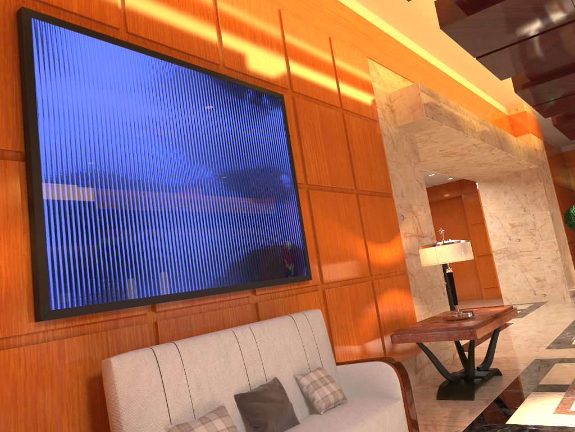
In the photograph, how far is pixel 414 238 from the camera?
5.54 meters

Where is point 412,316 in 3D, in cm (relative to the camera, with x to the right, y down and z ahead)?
(125, 120, 496)

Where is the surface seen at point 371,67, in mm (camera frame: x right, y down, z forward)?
(953, -1454, 5649)

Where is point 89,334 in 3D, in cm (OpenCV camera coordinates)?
(-92, 64, 230)

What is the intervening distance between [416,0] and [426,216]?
2572mm

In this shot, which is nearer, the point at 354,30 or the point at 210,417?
the point at 210,417

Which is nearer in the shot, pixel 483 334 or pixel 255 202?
pixel 255 202

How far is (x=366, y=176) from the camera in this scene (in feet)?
15.9

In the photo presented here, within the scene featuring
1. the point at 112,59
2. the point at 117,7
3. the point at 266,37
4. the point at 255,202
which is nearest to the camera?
the point at 112,59

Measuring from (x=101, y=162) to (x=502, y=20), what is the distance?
406 cm

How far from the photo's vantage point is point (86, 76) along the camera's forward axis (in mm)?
2533

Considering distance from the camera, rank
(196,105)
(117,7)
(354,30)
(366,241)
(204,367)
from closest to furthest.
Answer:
(204,367) → (117,7) → (196,105) → (366,241) → (354,30)

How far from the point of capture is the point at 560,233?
10768mm

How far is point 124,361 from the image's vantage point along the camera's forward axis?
215cm

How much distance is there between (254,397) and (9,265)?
1308mm

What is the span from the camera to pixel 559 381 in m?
4.15

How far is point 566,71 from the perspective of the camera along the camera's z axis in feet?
21.8

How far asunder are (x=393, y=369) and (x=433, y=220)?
436 inches

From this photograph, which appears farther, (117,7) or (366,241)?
(366,241)

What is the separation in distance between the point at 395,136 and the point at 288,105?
2.12 m

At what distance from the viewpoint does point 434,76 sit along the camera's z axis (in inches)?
289

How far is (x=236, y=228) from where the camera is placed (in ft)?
10.4

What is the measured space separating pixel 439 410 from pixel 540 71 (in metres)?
4.84
